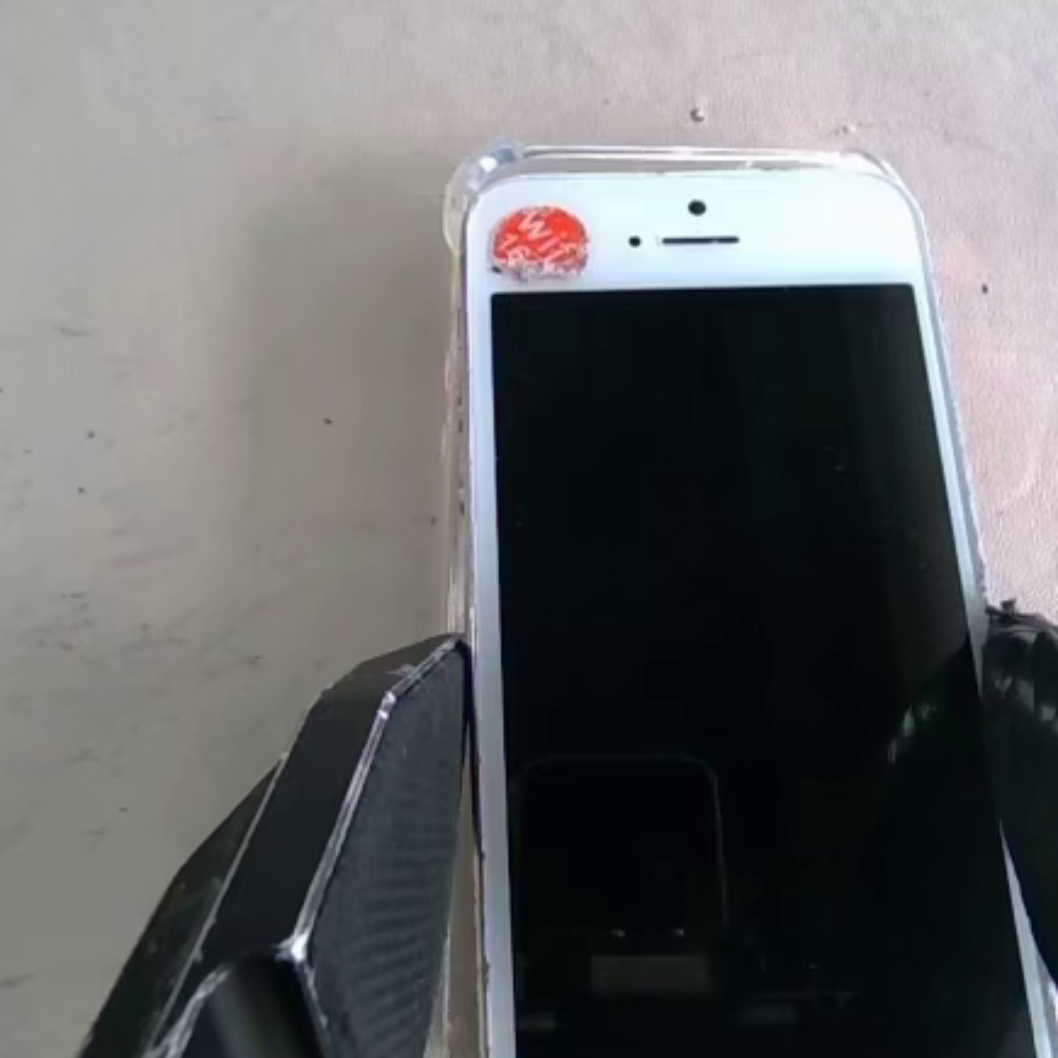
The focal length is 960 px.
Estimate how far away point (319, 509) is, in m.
0.115
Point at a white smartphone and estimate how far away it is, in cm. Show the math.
Position in the image: (760, 949)
Endpoints: (474, 677), (977, 660)
Span in pixels = √((977 - 474)² + (677 - 660)²) = 503 px
Physical span ≈ 5.4 cm
Distance = focal length × physical span / span in pixels = 960 × 5.4 / 503 = 10.3 cm
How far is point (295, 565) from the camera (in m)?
0.113
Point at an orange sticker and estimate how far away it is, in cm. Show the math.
Position in the image: (538, 242)
Endpoints: (492, 243), (587, 243)
Span in pixels = 587 - 492 = 95 px
Physical span ≈ 1.1 cm
Distance = focal length × physical span / span in pixels = 960 × 1.1 / 95 = 11.1 cm
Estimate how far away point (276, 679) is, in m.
0.109
